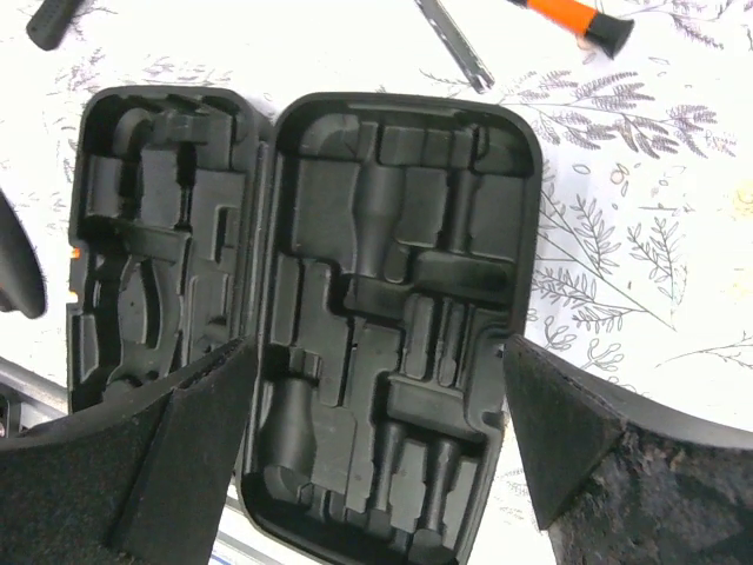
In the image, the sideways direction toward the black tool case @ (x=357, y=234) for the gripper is left.
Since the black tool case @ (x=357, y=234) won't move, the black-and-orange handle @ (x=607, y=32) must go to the left in the image to meet it.
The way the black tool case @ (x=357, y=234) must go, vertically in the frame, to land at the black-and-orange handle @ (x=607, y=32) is up.
